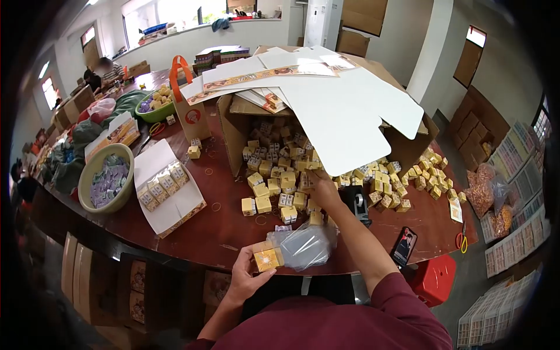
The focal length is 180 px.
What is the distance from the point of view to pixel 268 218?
55.7 cm

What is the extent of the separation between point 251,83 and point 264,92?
5.0cm

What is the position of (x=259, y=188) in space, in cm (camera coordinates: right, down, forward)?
(-7.6, 3.6, 57.5)

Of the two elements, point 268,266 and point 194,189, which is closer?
point 268,266

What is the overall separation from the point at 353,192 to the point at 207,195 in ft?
1.67

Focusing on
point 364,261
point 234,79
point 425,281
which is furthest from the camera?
point 425,281

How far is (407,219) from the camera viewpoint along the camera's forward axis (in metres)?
0.56

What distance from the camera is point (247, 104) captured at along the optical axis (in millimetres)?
424

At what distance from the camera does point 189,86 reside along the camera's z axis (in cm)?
44.2

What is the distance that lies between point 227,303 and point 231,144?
1.475 feet

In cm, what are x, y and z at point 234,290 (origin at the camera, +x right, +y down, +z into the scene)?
(-10.4, 24.0, 31.4)

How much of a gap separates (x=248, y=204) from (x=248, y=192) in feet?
0.26

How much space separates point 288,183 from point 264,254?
0.25 m

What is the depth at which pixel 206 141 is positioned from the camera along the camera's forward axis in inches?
28.90

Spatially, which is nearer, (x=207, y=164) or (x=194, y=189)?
(x=194, y=189)

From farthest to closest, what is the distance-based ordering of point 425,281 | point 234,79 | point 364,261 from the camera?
point 425,281, point 234,79, point 364,261

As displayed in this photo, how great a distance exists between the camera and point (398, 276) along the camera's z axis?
10.54 inches

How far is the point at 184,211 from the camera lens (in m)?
0.52

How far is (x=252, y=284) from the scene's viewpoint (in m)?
0.31

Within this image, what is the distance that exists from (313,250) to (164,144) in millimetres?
727

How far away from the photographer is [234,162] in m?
0.61

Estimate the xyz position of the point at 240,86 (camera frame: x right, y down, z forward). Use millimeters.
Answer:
(-115, -243, 422)
